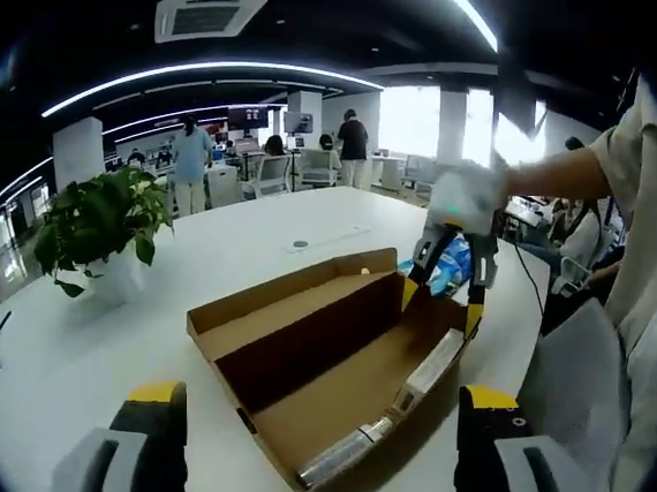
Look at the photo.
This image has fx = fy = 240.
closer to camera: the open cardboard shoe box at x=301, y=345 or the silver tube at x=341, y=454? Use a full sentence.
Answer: Looking at the open cardboard shoe box at x=301, y=345 and the silver tube at x=341, y=454, what sits nearer the lens is the silver tube.
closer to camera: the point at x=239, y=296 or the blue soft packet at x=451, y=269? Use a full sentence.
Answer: Looking at the point at x=239, y=296 and the blue soft packet at x=451, y=269, what sits nearer the lens is the point at x=239, y=296.
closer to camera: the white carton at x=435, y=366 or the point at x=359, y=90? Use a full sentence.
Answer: Looking at the white carton at x=435, y=366 and the point at x=359, y=90, what sits nearer the lens is the white carton at x=435, y=366.
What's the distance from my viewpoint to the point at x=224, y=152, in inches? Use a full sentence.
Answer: The point at x=224, y=152 is at a depth of 190.9 inches.
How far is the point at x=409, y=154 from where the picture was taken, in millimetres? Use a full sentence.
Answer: The range from the camera to the point at x=409, y=154 is 4270 millimetres.
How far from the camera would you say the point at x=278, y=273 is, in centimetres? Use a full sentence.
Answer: Seen from the camera, the point at x=278, y=273 lies at a depth of 51.7 centimetres.
